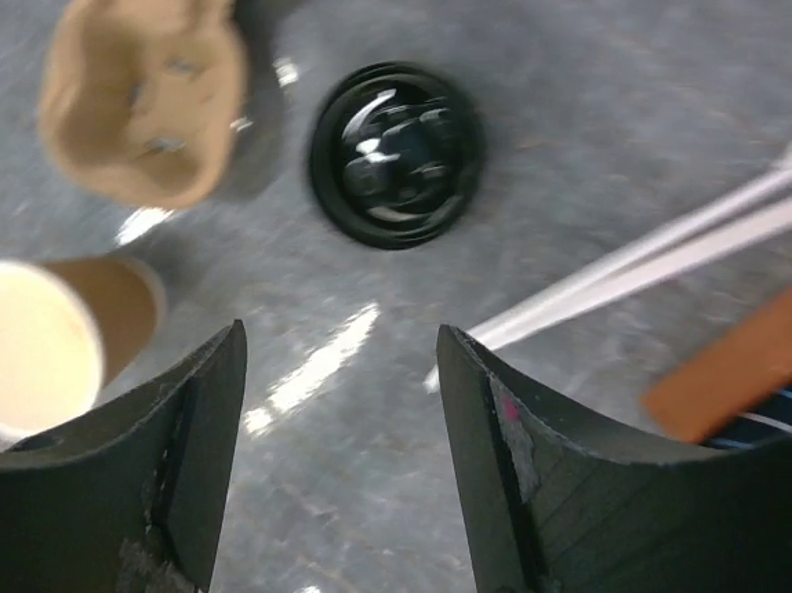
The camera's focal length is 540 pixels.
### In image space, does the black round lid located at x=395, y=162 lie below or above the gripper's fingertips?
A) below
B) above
B)

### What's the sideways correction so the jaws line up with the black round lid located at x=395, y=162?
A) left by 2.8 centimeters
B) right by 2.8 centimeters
B)

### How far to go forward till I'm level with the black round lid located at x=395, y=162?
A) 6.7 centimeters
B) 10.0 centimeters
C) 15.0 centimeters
C)

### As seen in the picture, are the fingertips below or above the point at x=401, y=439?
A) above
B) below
A)

